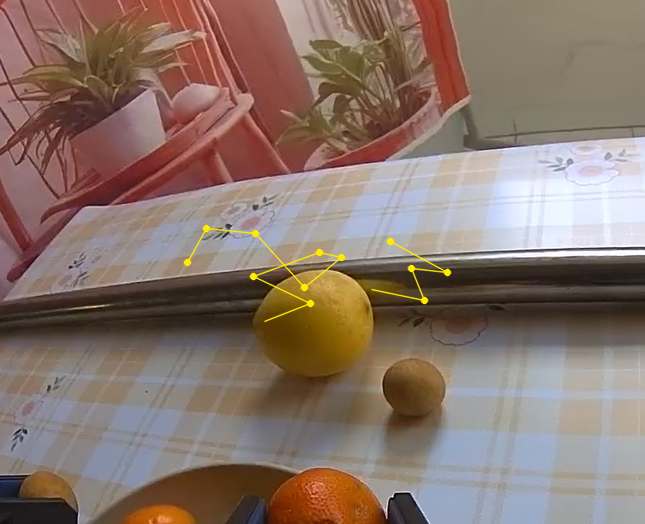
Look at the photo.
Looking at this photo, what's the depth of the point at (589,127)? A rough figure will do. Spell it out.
One thousand three hundred seven millimetres.
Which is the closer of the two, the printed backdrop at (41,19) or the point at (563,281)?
The point at (563,281).
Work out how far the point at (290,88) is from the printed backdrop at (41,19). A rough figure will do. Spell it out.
Four hundred thirty-one millimetres.
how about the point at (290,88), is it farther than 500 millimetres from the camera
Yes.
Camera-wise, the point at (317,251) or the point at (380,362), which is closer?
The point at (380,362).
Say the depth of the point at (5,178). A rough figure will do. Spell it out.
Seven hundred fifteen millimetres.
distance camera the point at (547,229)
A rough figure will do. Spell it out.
Three hundred forty-two millimetres.
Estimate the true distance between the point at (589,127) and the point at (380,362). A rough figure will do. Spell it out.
One thousand two hundred forty millimetres.
